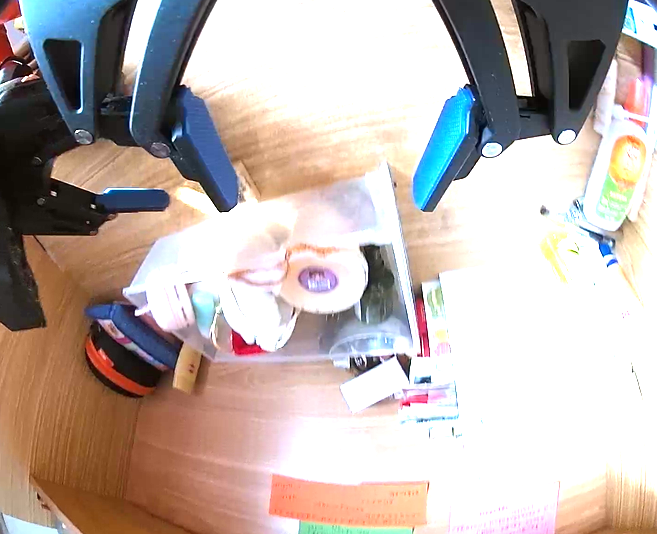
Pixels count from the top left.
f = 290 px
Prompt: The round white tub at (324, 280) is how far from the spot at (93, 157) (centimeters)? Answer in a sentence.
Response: The Euclidean distance from the spot at (93, 157) to the round white tub at (324, 280) measures 24.8 cm.

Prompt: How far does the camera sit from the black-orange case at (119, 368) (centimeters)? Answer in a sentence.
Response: The black-orange case at (119, 368) has a depth from the camera of 35.7 cm.

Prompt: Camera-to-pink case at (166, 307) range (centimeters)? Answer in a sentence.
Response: In this image, the depth of the pink case at (166, 307) is roughly 22.6 cm.

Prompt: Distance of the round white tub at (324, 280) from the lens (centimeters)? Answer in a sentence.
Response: Seen from the camera, the round white tub at (324, 280) lies at a depth of 20.3 cm.

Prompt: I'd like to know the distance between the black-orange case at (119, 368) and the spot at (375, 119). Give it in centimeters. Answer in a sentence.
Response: The distance of the black-orange case at (119, 368) from the spot at (375, 119) is about 49.3 cm.

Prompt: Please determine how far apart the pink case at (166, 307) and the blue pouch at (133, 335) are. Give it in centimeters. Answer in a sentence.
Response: The segment joining the pink case at (166, 307) and the blue pouch at (133, 335) has a length of 21.2 cm.

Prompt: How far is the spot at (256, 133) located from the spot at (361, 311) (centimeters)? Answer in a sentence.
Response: Between the spot at (256, 133) and the spot at (361, 311), the distance is 18.5 cm.

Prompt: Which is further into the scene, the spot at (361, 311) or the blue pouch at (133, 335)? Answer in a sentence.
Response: From the camera's viewpoint, the farther of the spot at (361, 311) and the blue pouch at (133, 335) is the blue pouch at (133, 335).

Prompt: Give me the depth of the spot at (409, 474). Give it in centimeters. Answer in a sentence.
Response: The distance from the camera to the spot at (409, 474) is 27.3 cm.

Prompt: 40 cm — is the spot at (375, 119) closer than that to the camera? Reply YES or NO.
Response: YES

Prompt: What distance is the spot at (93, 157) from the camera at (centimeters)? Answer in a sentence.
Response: The spot at (93, 157) has a depth from the camera of 18.8 cm.

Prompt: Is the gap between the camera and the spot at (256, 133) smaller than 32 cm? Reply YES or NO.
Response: YES

